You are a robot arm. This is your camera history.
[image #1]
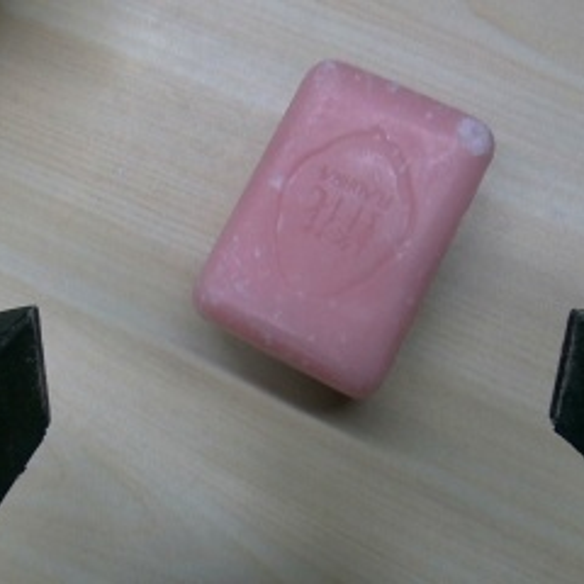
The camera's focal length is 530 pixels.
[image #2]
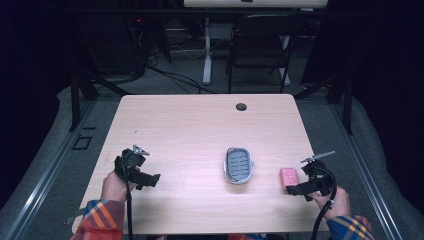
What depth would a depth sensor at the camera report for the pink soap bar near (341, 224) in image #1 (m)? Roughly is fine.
0.13 m, roughly.
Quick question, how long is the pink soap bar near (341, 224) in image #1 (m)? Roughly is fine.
Maybe 0.07 m.
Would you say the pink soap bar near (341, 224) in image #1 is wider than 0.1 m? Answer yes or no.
no
